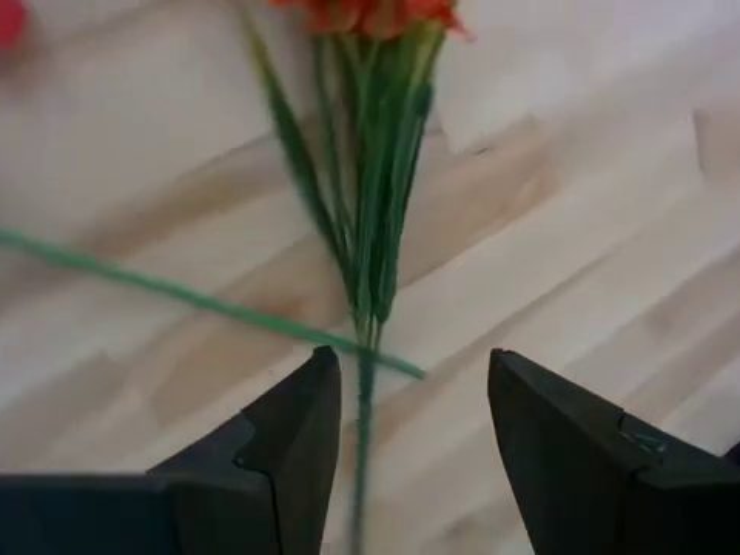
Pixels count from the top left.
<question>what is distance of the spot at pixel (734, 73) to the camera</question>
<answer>Somewhere near 269 mm.</answer>
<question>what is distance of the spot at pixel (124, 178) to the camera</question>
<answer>Somewhere near 181 mm.</answer>
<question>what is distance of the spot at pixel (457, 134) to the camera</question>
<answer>Somewhere near 221 mm.</answer>
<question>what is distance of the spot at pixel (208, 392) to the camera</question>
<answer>Somewhere near 209 mm.</answer>
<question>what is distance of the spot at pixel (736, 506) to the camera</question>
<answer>Somewhere near 42 mm.</answer>
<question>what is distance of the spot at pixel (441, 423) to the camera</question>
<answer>Somewhere near 252 mm.</answer>
